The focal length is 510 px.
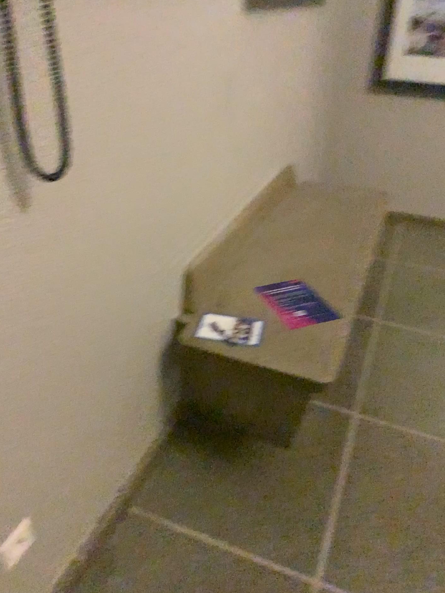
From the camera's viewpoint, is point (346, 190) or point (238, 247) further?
point (346, 190)

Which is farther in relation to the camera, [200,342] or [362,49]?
[362,49]

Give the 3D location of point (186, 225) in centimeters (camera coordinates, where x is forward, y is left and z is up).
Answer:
(159, 11, 22)

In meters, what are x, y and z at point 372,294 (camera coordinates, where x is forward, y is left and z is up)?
(2.69, -0.80, 0.01)

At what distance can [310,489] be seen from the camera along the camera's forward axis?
165 cm

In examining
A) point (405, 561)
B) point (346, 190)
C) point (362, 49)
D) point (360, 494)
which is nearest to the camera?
point (405, 561)

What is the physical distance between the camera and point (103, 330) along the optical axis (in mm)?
1262

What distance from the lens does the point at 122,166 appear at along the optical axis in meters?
1.17

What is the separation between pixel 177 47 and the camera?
1278 millimetres

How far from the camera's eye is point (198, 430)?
185 centimetres

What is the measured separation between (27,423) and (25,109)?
2.03 ft

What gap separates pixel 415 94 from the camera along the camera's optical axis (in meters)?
3.17

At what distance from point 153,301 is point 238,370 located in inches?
14.8

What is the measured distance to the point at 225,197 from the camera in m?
1.87

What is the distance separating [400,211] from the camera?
11.7 ft

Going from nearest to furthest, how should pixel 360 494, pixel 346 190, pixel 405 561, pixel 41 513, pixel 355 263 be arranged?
pixel 41 513, pixel 405 561, pixel 360 494, pixel 355 263, pixel 346 190

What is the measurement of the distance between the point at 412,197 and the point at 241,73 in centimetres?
215

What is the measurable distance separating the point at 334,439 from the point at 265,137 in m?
1.28

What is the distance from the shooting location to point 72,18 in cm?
90

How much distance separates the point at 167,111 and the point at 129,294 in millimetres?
490

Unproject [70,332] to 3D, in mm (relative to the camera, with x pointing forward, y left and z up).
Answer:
(1123, 338, -80)

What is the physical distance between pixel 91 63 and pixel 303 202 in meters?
1.76
